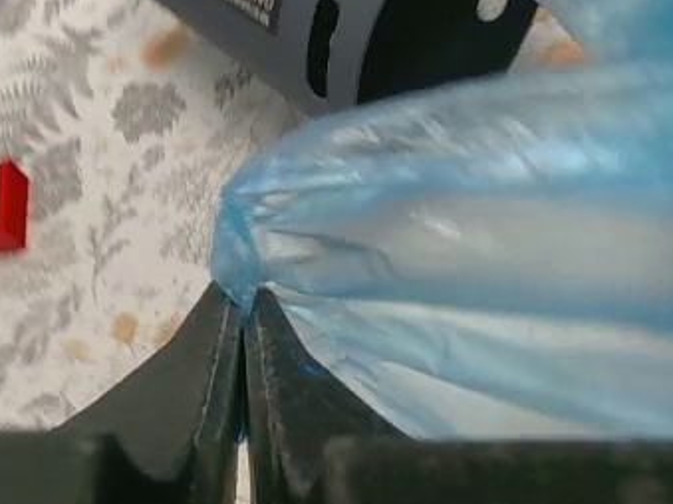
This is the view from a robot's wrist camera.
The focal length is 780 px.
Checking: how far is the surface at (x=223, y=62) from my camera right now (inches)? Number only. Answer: 23.8
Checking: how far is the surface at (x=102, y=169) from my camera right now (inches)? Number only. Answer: 22.9
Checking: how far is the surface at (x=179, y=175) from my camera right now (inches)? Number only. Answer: 22.4
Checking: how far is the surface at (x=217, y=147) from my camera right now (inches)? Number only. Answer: 22.6
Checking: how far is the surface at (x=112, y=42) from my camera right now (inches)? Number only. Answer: 24.9
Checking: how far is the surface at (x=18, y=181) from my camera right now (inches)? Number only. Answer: 22.4
